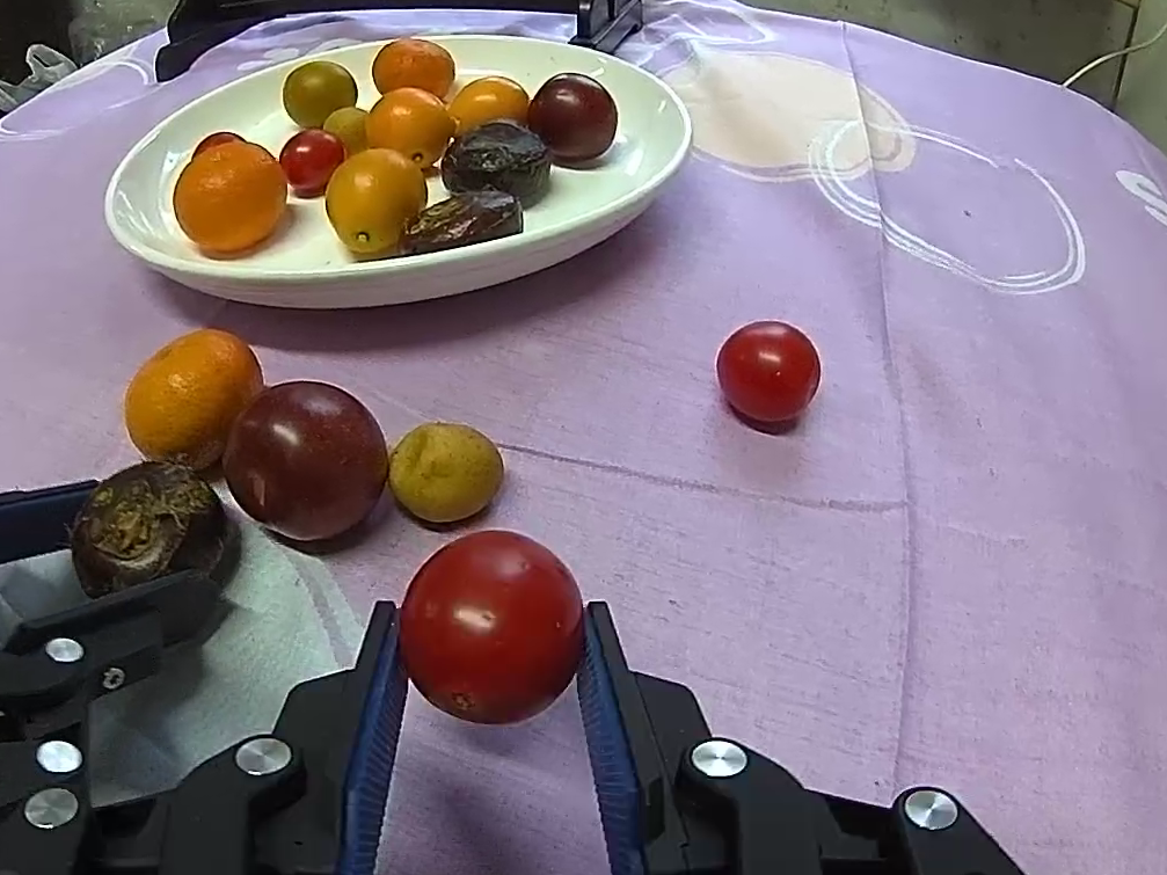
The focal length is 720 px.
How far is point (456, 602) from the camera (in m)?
0.107
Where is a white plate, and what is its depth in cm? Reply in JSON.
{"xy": [144, 210], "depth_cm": 27.4}
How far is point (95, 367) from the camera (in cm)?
23.7
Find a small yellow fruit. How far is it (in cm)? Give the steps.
Pixel: (446, 472)
Endpoints: (390, 467), (502, 479)
Size in the image = √((502 − 390)² + (479 − 467)²) = 113 px
Actual size ≈ 2.8 cm
Depth = focal length × actual size / size in the image = 720 × 2.8 / 113 = 17.8 cm
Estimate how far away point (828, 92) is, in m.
0.340
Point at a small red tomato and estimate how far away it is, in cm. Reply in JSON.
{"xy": [768, 367], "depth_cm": 18.9}
